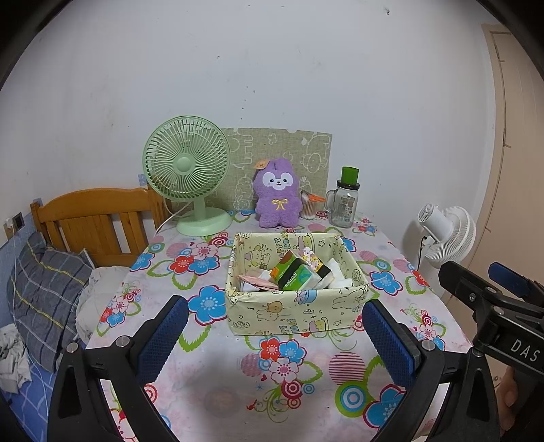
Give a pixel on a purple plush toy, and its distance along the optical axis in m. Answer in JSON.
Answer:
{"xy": [278, 196], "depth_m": 0.596}

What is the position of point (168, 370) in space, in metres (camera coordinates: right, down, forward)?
(-0.150, 0.189, 0.226)

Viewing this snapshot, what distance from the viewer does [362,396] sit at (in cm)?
20.3

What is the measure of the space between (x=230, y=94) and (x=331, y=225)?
0.53m

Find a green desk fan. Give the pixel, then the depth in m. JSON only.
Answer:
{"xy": [187, 170], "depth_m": 0.428}

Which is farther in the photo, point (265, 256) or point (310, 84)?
point (310, 84)

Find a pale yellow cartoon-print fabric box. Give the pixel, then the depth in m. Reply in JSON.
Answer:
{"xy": [289, 315], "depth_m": 0.269}

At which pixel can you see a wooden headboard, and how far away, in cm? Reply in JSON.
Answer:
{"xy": [95, 218], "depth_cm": 63.8}

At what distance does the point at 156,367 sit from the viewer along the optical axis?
0.222ft

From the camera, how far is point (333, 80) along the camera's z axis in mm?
534

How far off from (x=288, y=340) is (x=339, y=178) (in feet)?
1.96

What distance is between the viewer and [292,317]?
0.893ft

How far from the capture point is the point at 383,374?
0.23 meters

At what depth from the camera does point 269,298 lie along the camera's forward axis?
0.814 feet

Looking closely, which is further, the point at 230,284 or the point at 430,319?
the point at 430,319

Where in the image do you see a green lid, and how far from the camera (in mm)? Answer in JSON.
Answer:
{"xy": [350, 175], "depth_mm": 569}

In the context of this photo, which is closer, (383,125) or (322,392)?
(322,392)

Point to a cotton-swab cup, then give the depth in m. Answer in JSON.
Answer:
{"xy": [308, 206], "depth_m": 0.661}

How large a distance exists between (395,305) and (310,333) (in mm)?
188

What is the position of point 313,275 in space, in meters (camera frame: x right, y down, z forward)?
(0.054, 0.052, 0.278)

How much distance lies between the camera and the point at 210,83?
0.51 m

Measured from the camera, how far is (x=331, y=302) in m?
0.27

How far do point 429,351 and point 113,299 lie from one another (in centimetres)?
47.7
